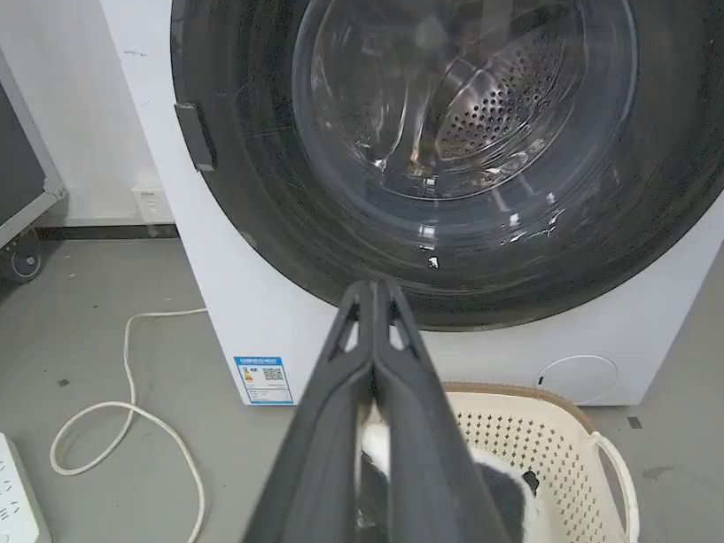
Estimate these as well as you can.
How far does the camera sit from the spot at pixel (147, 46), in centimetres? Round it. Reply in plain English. It's roughly 38 cm from the lens.
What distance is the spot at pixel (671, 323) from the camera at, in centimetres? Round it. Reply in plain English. Looks like 52 cm.
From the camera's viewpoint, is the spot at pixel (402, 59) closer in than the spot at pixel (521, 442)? yes
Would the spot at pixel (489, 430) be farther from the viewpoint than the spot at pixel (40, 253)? no
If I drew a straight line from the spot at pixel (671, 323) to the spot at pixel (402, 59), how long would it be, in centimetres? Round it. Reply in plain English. My estimate is 45 cm.
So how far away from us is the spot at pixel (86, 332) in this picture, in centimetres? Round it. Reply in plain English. Roughly 92 cm.
